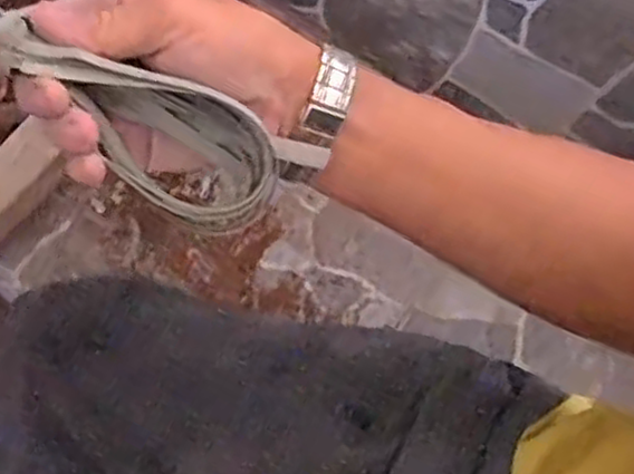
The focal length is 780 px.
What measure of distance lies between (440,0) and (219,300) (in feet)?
0.91

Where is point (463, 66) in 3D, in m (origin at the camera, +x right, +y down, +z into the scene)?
(0.108, -0.131, 0.644)

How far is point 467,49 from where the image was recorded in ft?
2.06

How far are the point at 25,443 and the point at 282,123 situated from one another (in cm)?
24.5

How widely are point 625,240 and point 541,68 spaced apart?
0.23 metres

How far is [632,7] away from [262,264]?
0.30m

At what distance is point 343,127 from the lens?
374 mm

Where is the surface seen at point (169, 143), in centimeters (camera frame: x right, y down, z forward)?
(-7.0, -4.4, 36.1)

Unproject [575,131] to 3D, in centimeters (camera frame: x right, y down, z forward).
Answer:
(18.4, -7.7, 63.3)

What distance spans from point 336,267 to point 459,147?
0.26 m

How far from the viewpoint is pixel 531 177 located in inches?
15.92

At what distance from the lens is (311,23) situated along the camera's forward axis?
27.65 inches

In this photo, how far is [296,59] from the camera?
35.9 cm

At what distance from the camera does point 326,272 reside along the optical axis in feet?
2.10

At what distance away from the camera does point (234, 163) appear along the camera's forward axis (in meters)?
0.36

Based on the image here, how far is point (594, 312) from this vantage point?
1.380ft

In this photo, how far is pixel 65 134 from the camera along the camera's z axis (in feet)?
1.04
